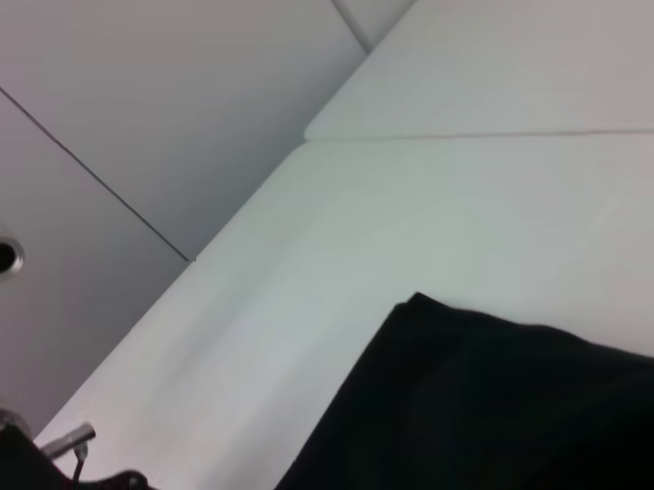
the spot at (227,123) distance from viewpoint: 85.1 cm.
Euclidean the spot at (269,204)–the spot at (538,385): 45.4 cm.
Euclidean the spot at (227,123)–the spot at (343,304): 44.2 cm.
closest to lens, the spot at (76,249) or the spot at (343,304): The spot at (343,304).
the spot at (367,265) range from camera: 51.6 cm.
